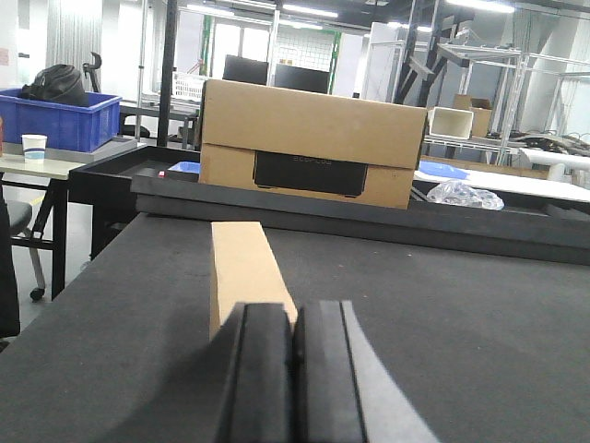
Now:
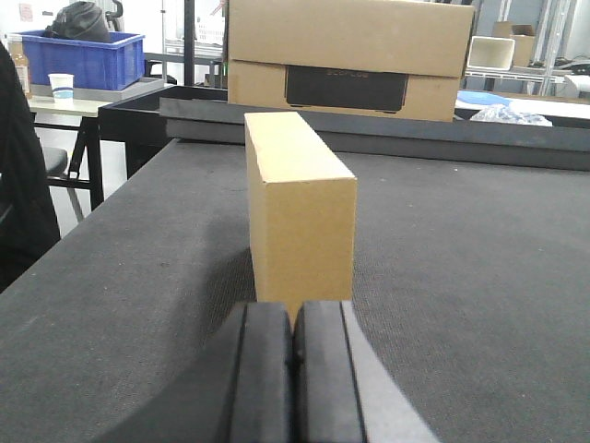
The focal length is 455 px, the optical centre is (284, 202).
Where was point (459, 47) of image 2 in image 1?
[413, 143]
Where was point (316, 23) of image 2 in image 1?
[284, 115]
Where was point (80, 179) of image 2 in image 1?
[44, 239]
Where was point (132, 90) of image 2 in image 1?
[104, 152]
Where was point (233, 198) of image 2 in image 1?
[197, 285]
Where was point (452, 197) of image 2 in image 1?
[404, 286]
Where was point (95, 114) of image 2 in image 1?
[65, 177]
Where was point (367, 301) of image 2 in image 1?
hidden
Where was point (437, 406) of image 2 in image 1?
out of view
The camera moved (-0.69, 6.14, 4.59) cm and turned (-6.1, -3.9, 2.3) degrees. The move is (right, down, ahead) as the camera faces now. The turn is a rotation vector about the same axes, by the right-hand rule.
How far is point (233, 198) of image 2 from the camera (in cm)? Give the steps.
In image 1: (197, 285)
Lens distortion: small
With the camera's turn undone = (197, 285) rotated by (6.1, 3.9, -2.3) degrees = (232, 238)
Shift in y = 238 − 198 = 40 px
Pixels from centre = 238 − 202 = 36 px
Depth = (focal length × move down − pixels from centre × move ahead) ÷ shift = (455 × 6.14 − 36 × 4.59) ÷ 40 = (2793.7 − 165.24) ÷ 40 = 2628.46 ÷ 40 = 65.7 cm
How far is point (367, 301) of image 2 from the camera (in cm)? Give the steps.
In image 1: hidden, so can't triangulate
Estimated depth ≈ 43.4 cm
